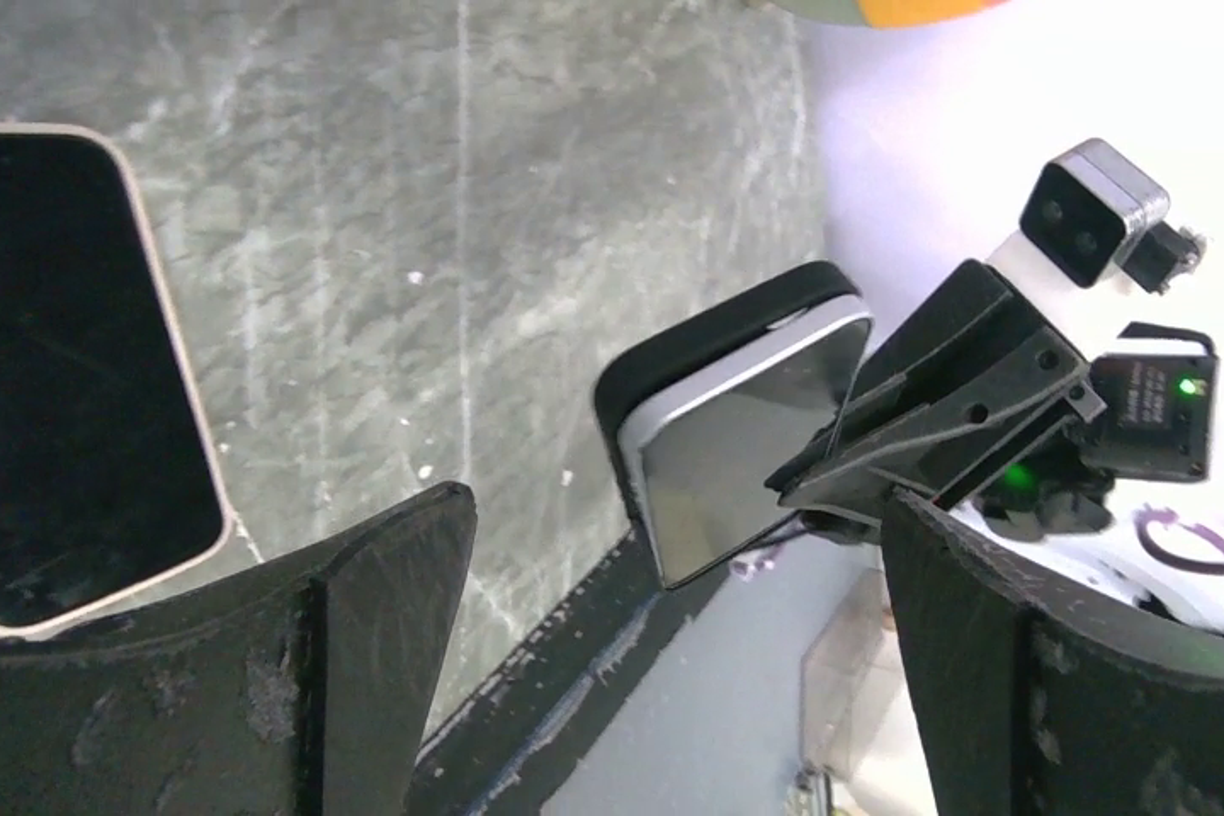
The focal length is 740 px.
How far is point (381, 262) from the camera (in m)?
0.329
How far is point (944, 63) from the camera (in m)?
0.671
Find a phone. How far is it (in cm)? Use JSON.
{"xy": [107, 517], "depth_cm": 24.2}
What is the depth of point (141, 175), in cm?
24.8
